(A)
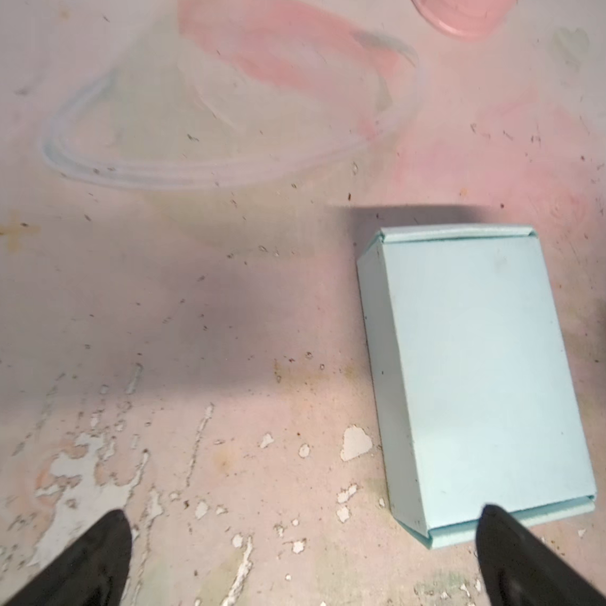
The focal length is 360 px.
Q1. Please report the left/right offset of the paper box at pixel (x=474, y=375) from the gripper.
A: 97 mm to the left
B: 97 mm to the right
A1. B

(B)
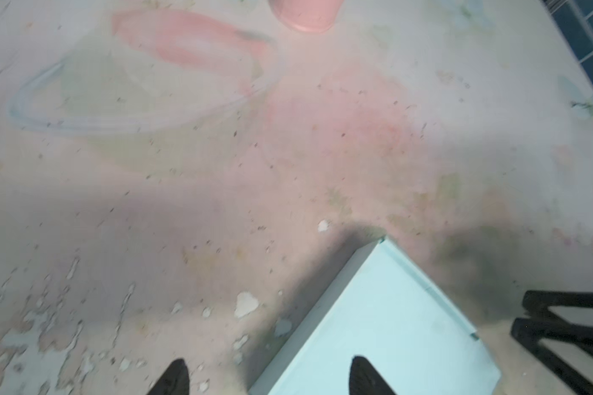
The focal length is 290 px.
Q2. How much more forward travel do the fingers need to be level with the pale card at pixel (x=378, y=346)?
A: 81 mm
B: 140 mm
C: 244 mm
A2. A

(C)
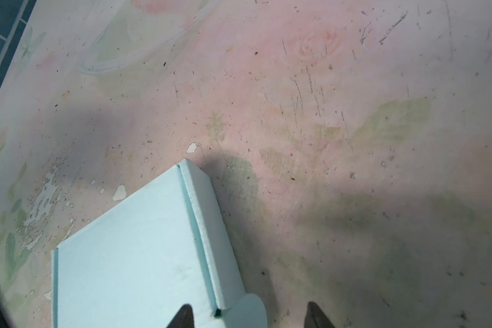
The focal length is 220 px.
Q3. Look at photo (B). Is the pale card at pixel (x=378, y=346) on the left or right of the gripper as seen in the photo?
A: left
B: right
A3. B

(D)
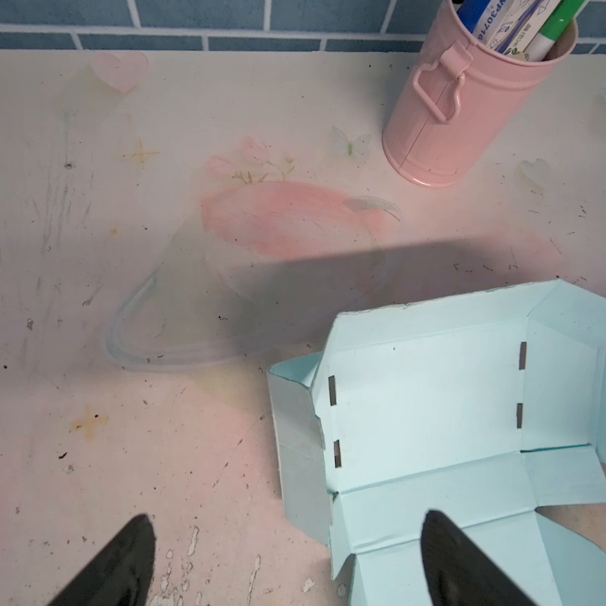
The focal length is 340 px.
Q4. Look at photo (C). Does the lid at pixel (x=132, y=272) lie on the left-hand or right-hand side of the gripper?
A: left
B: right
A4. A

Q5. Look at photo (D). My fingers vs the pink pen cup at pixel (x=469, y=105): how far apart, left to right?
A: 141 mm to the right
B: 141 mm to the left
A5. A

